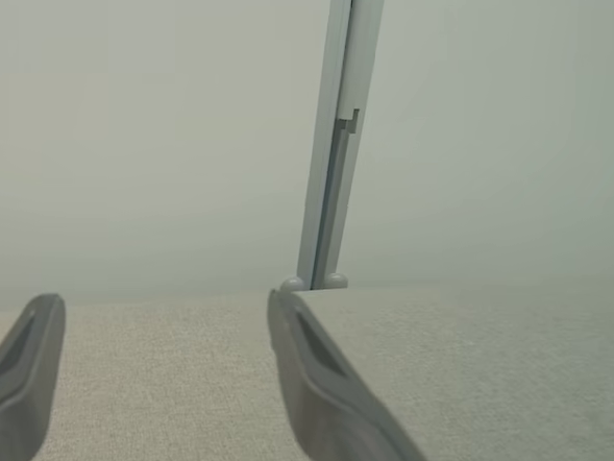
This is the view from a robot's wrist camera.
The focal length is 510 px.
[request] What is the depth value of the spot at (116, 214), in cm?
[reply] 69.4 cm
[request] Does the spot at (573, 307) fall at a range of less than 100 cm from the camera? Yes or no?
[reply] yes
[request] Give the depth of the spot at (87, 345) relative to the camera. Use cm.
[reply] 38.1 cm
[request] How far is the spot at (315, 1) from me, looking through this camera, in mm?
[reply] 708 mm
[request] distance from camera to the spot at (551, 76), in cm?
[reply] 88.2 cm
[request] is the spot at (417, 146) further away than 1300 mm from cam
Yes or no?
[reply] no
